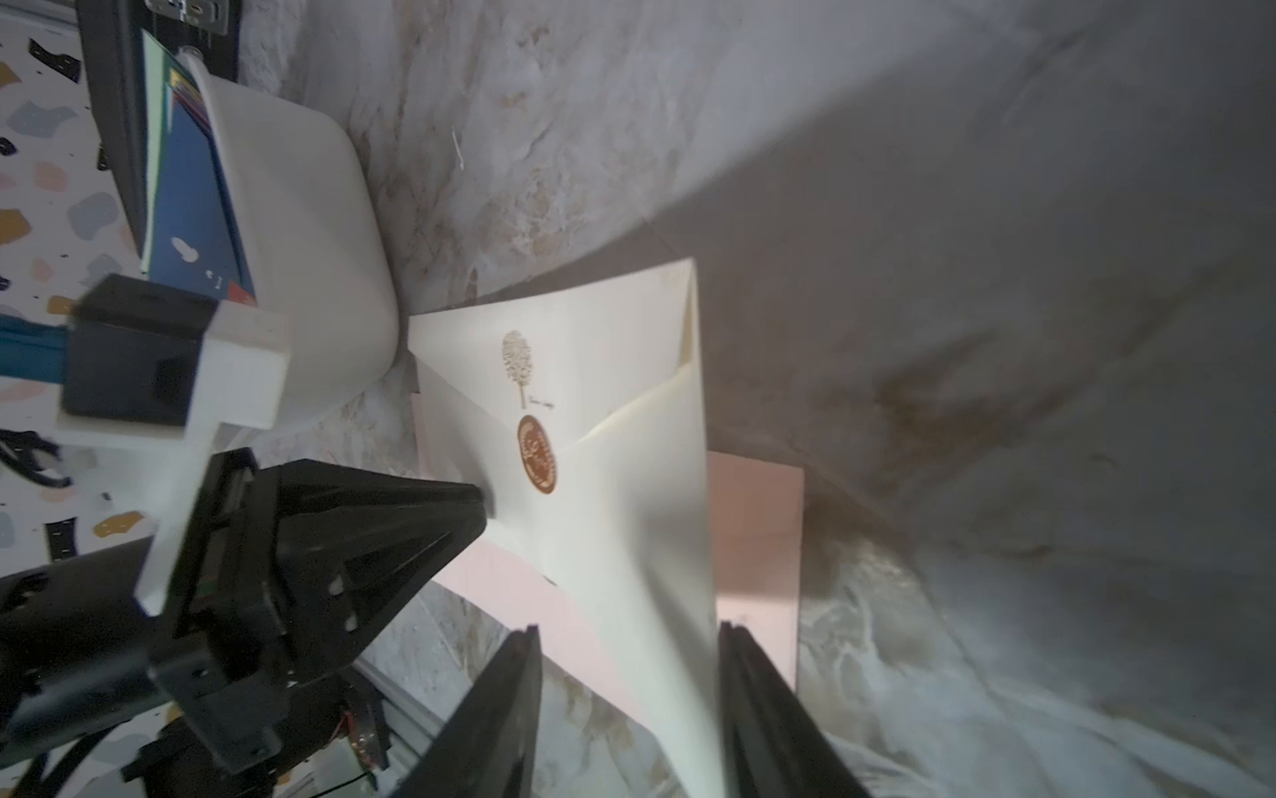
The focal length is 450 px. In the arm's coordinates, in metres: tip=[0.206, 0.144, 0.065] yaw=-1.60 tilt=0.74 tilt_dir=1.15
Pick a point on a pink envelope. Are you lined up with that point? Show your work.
Pink envelope: at (755, 491)
Where the gripper would land if lowered vertically: (743, 550)
Offset right in the image ≈ 0.002 m
Offset up in the image ≈ 0.018 m
Image right, in the arm's axes = (cos(yaw), sin(yaw)) = (cos(-1.60), sin(-1.60)) = (-0.029, -1.000)
Image up, in the arm's axes = (-sin(yaw), cos(yaw)) = (1.000, -0.029)
Move = offset right · image right + offset up · image up = 0.002 · (-0.029, -1.000) + 0.018 · (1.000, -0.029) = (0.018, -0.003) m
Goal = tip + move = (0.206, 0.144) + (0.018, -0.003) = (0.224, 0.141) m
Distance to move = √(0.018² + (-0.003)²) = 0.018 m
Lined up (within 0.02 m)? 0.018 < 0.02, so yes
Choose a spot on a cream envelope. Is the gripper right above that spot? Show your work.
Cream envelope: at (560, 380)
Where the gripper would land if lowered vertically: (743, 550)
Offset right in the image ≈ -0.073 m
Offset up in the image ≈ 0.040 m
Image right, in the arm's axes = (cos(yaw), sin(yaw)) = (cos(-1.60), sin(-1.60)) = (-0.029, -1.000)
Image up, in the arm's axes = (-sin(yaw), cos(yaw)) = (1.000, -0.029)
Move = offset right · image right + offset up · image up = -0.073 · (-0.029, -1.000) + 0.040 · (1.000, -0.029) = (0.042, 0.072) m
Goal = tip + move = (0.206, 0.144) + (0.042, 0.072) = (0.248, 0.216) m
Distance to move = √(0.042² + 0.072²) = 0.083 m
Lined up (within 0.02 m)? 0.083 ≥ 0.02, so no
